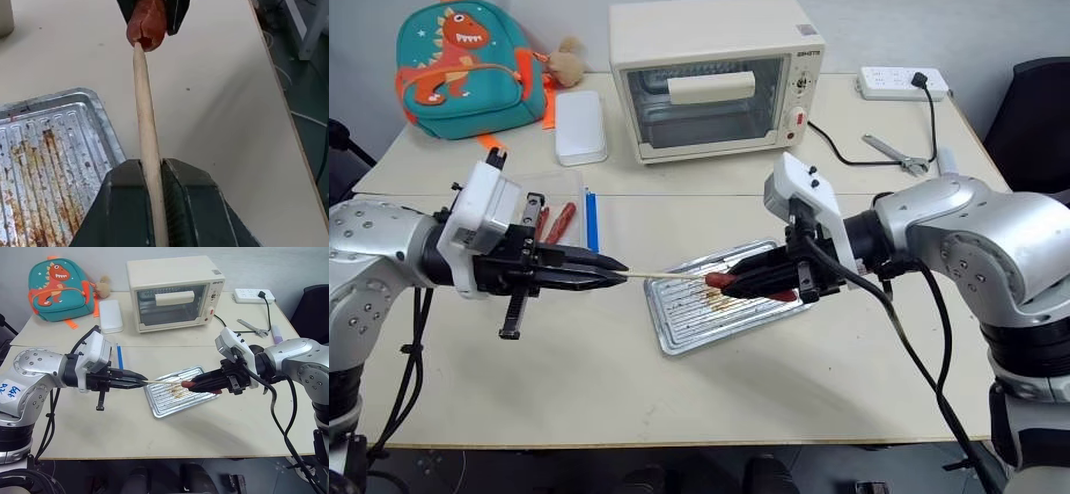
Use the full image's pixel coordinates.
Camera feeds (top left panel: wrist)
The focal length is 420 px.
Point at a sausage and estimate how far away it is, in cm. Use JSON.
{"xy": [148, 17], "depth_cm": 15.3}
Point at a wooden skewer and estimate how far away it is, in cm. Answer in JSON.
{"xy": [150, 133], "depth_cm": 10.3}
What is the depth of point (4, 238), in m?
0.279
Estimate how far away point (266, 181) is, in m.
0.313
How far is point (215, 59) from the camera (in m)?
0.415
